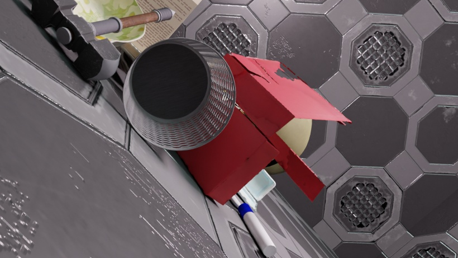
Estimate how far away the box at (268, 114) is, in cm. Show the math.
Edge pixels: (287, 66), (221, 203)
True size across the view ≈ 26.2 cm
Size in the image = √((287 - 221)² + (203 - 66)²) = 152 px
Focal length ≈ 510 px
Depth = focal length · true size / size in the image = 510 · 26.2 / 152 = 87.9 cm
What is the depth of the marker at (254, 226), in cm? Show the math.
Edge pixels: (240, 204), (273, 255)
True size across the view ≈ 10.7 cm
Size in the image = √((273 - 240)² + (255 - 204)²) = 61 px
Depth = focal length · true size / size in the image = 510 · 10.7 / 61 = 89.5 cm
